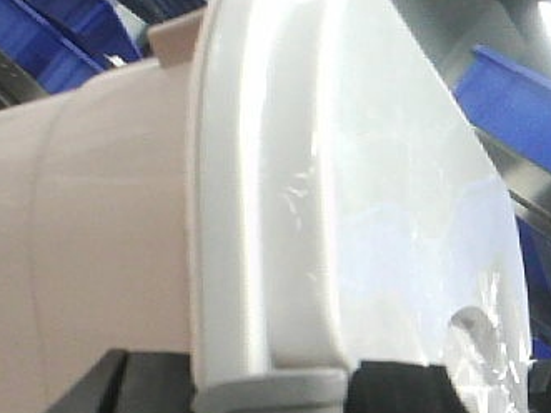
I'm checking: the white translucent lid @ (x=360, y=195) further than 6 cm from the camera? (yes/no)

yes

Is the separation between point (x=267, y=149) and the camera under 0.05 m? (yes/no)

no

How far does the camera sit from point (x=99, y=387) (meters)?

0.102 m

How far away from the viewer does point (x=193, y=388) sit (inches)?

4.0 in

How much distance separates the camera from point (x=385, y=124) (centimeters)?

14.9 cm

